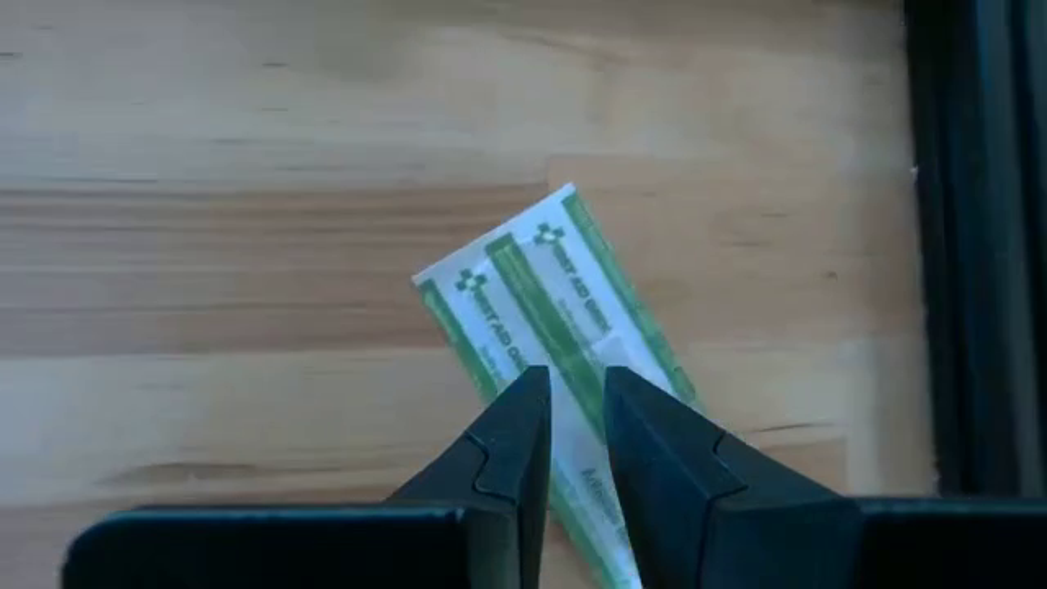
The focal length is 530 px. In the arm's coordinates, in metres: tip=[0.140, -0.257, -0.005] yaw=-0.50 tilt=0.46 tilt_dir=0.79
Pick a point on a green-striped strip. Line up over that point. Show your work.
Green-striped strip: at (540, 311)
Going straight down, the gripper lands at: (571, 382)
Offset right in the picture ≈ -0.008 m
Offset up in the picture ≈ 0.016 m
Picture right, in the arm's axes = (cos(yaw), sin(yaw)) = (cos(-0.50), sin(-0.50)) = (0.878, -0.479)
Picture up, in the arm's axes = (-sin(yaw), cos(yaw)) = (0.479, 0.878)
Move = offset right × picture right + offset up × picture up = -0.008 × (0.878, -0.479) + 0.016 × (0.479, 0.878) = (0.001, 0.018) m
Goal = tip + move = (0.140, -0.257) + (0.001, 0.018) = (0.141, -0.239) m
Length of the move = √(0.001² + 0.018²) = 0.018 m
Lined up before the move (within 0.02 m)? 0.018 < 0.02, so yes
